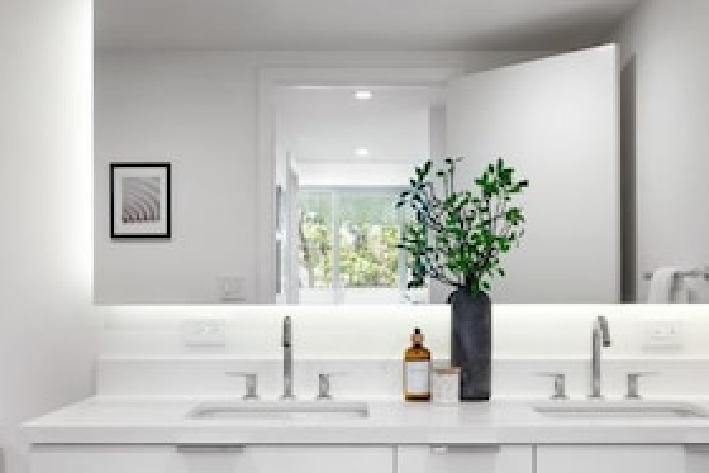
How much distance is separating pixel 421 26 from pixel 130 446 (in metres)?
1.44

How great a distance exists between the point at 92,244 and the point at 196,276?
0.32 m

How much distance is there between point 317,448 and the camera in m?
1.73

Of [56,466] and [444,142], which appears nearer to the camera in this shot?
[56,466]

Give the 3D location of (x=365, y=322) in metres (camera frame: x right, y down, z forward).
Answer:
(0.03, 0.26, 2.41)

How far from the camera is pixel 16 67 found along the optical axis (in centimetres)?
235

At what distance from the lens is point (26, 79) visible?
235cm

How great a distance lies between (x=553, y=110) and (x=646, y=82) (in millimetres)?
261

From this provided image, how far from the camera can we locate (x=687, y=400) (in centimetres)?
234

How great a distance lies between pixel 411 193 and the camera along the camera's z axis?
240 centimetres

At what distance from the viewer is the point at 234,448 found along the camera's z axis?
1.71 meters

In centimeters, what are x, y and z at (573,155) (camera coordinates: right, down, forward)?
(61, -22, 244)

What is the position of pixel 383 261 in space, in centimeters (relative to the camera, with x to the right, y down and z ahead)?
(8, 8, 240)

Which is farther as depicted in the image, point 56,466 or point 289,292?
point 289,292

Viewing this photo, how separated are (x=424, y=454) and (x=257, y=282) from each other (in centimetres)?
83

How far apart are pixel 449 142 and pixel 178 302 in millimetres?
900

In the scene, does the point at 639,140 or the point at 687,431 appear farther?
the point at 639,140

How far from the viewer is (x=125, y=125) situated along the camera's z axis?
92.1 inches

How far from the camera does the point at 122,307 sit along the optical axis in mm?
2323

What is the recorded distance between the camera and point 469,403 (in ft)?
7.21

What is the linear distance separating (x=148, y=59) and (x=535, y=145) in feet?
3.71
